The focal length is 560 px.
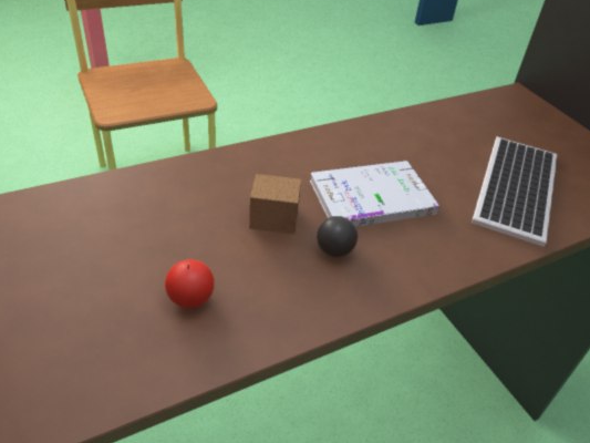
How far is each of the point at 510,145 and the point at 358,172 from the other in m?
0.367

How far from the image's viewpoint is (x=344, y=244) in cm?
87.1

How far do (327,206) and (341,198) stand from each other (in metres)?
0.031

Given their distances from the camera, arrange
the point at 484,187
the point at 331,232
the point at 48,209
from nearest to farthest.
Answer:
1. the point at 331,232
2. the point at 48,209
3. the point at 484,187

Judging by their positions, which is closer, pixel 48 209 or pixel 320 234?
pixel 320 234

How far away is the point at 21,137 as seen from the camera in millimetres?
2587

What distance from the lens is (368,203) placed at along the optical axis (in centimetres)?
98.9

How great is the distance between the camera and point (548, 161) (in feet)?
3.731

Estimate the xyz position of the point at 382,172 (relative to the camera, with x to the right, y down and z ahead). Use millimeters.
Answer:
(168, -94, 1060)

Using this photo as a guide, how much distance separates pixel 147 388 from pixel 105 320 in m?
0.128

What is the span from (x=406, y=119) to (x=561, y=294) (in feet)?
2.210

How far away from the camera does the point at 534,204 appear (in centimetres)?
102.7

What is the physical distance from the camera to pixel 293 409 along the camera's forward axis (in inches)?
66.60

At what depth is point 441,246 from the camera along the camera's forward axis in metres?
0.950

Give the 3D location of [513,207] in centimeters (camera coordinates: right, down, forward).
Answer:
(40.4, -2.6, 101.5)

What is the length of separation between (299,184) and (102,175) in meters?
0.369

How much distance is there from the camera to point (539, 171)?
1108 mm

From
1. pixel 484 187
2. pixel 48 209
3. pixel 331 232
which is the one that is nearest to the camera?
pixel 331 232

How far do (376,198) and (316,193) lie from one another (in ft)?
0.372

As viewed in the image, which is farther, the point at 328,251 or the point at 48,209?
the point at 48,209

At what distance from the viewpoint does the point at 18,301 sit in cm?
80.4

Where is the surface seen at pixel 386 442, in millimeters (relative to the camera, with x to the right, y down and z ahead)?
(270, 648, 1634)
